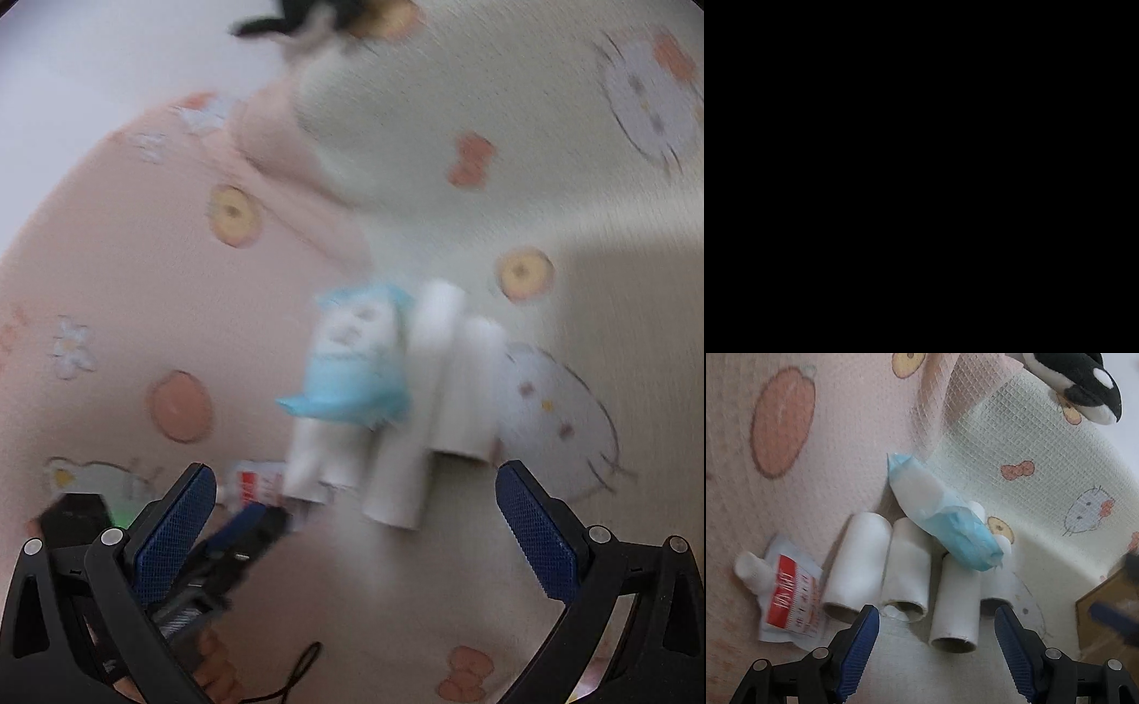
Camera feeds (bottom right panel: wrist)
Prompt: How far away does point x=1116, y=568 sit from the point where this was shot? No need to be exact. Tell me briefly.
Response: The estimated depth of point x=1116, y=568 from the camera is 391 millimeters.

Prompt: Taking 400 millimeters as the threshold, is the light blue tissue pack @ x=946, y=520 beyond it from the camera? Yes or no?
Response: No

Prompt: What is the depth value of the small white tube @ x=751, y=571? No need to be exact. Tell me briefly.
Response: Looking through the camera, the small white tube @ x=751, y=571 is about 86 millimeters away.

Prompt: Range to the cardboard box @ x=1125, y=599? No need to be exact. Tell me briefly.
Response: The distance from the camera to the cardboard box @ x=1125, y=599 is 190 millimeters.

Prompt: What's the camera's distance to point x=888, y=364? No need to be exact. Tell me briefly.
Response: Looking through the camera, point x=888, y=364 is about 190 millimeters away.

